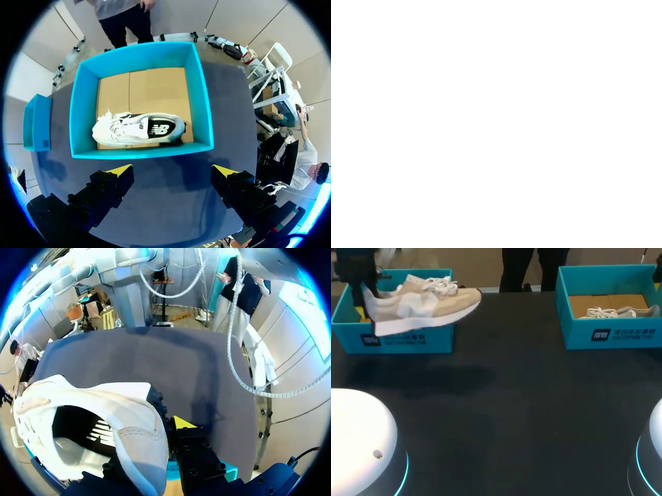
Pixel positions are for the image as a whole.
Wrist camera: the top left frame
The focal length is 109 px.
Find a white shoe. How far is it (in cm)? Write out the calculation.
Position in the image: (139, 128)
Endpoints: (138, 145), (139, 114)
Apparent size = √((139 - 138)² + (145 - 114)²) = 31 px
Actual size ≈ 7.6 cm
Depth = focal length · actual size / apparent size = 109 · 7.6 / 31 = 26.7 cm
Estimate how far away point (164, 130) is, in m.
0.310
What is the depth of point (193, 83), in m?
0.301
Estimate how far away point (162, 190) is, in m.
0.344
